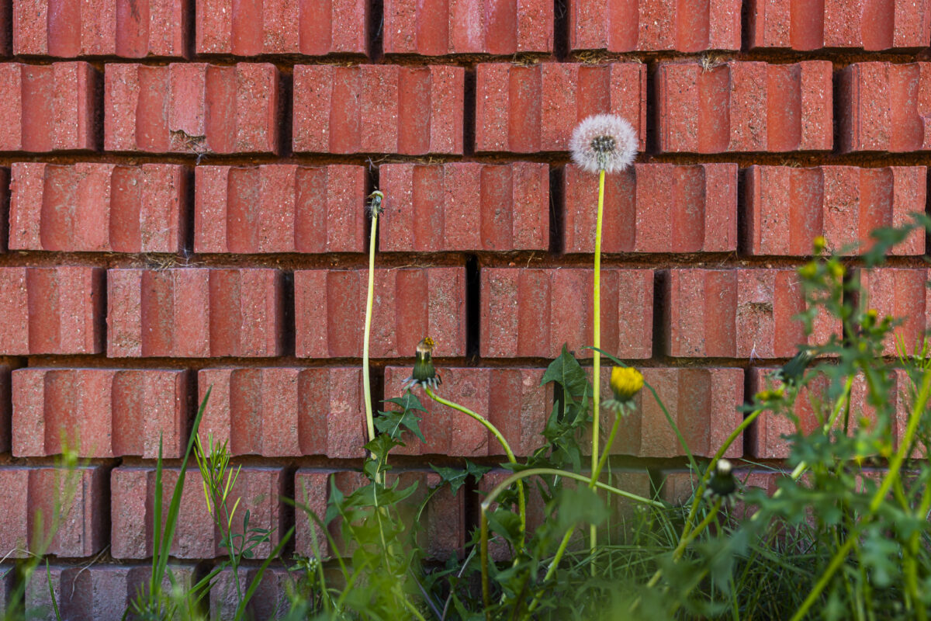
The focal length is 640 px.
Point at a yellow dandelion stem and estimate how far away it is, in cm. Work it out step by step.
Location: (597, 336)
Endpoints: (592, 574), (603, 168)
Apparent size = sqrt((603 - 592)^2 + (574 - 168)^2) = 406 px
True size ≈ 24.9 cm
Distance from the camera = focal length * true size / apparent size = 640 * 24.9 / 406 = 39.3 cm
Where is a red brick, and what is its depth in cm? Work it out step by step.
Location: (653, 209)
Endpoints: (564, 213), (735, 206)
Apparent size = sqrt((735 - 564)^2 + (213 - 206)^2) = 171 px
True size ≈ 12.4 cm
Distance from the camera = focal length * true size / apparent size = 640 * 12.4 / 171 = 46.4 cm
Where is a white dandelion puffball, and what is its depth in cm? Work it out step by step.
Location: (603, 143)
Endpoints: (569, 146), (636, 141)
Apparent size = sqrt((636 - 569)^2 + (146 - 141)^2) = 67 px
True size ≈ 4.5 cm
Distance from the camera = focal length * true size / apparent size = 640 * 4.5 / 67 = 43.0 cm
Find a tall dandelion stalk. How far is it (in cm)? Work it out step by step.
Location: (602, 159)
Endpoints: (591, 550), (602, 115)
Apparent size = sqrt((602 - 591)^2 + (550 - 115)^2) = 435 px
True size ≈ 29.0 cm
Distance from the camera = focal length * true size / apparent size = 640 * 29.0 / 435 = 42.7 cm
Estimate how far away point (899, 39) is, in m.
0.459
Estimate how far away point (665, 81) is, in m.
0.462
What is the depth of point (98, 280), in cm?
47.4
